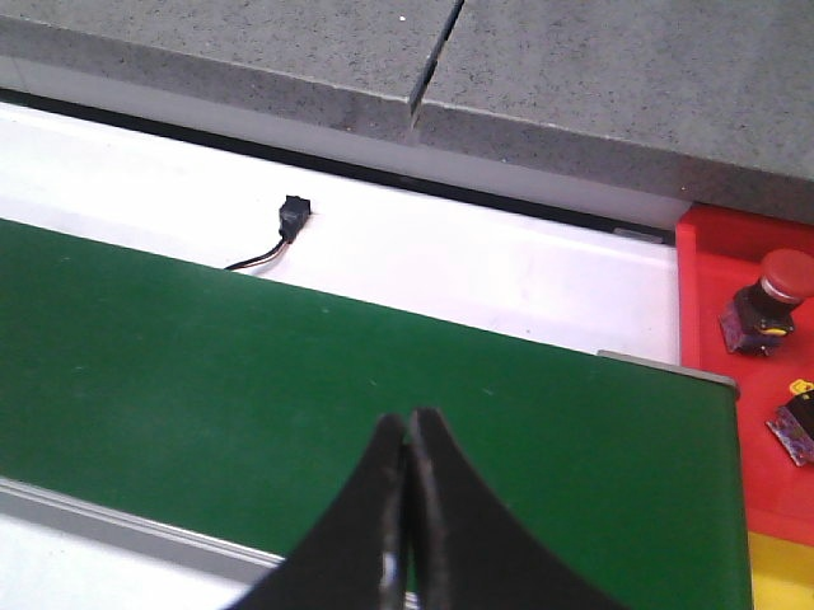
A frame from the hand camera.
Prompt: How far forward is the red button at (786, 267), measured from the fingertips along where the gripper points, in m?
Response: 0.276

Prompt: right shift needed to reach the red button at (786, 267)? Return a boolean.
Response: True

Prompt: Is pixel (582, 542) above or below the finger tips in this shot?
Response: Below

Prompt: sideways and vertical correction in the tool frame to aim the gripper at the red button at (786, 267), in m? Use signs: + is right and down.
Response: (0.233, 0.053)

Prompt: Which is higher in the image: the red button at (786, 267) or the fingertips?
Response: The red button at (786, 267)

